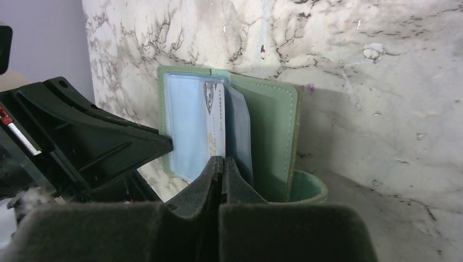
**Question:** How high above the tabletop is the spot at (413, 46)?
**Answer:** Its height is 0.000 meters.

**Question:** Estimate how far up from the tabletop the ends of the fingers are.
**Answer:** The drop is 0.024 meters.

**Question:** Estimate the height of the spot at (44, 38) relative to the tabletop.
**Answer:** It's 0.071 meters up.

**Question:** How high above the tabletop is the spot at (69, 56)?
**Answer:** Its height is 0.031 meters.

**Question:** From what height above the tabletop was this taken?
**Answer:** The camera is at 0.109 meters.

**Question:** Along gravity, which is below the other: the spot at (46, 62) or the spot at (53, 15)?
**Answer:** The spot at (53, 15) is lower.

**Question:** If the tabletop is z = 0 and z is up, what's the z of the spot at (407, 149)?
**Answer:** It's 0.000 meters up.

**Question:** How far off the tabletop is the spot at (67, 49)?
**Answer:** Its height is 0.033 meters.

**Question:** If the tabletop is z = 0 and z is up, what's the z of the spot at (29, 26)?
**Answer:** It's 0.090 meters up.

